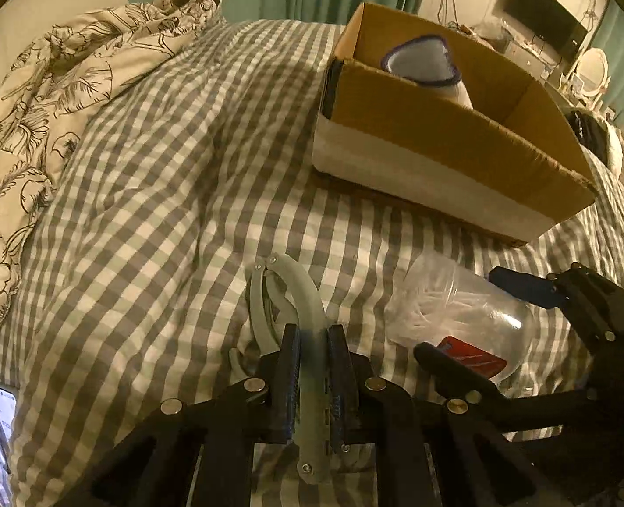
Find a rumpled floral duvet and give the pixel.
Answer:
(50, 105)

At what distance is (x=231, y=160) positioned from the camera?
8.38 inches

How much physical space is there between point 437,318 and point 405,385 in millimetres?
49

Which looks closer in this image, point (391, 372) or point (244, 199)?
point (391, 372)

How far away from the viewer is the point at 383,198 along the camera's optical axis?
7.82 inches

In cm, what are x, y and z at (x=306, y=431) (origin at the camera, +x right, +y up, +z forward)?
(-0.2, -7.9, 10.1)

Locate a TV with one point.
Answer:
[546,22]

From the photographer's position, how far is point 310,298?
0.427 ft

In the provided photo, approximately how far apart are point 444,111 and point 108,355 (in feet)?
0.718

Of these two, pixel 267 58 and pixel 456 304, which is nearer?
pixel 456 304

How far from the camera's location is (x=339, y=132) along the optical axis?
149 millimetres

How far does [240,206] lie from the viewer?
0.186m

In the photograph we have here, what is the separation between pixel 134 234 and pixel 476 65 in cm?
36.0

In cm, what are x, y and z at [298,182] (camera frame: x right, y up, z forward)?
(-1.0, 5.4, 19.9)

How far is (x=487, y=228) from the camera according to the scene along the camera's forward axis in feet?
0.621

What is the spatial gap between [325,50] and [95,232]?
0.351 meters

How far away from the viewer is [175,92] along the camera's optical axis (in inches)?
8.22

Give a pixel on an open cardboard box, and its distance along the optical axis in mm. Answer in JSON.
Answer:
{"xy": [445, 140], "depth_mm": 130}

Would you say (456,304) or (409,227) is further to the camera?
(409,227)

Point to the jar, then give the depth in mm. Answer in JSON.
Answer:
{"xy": [462, 315], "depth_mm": 144}

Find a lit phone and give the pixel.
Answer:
(2,408)

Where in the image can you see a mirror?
(591, 66)

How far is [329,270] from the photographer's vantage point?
16.8 centimetres
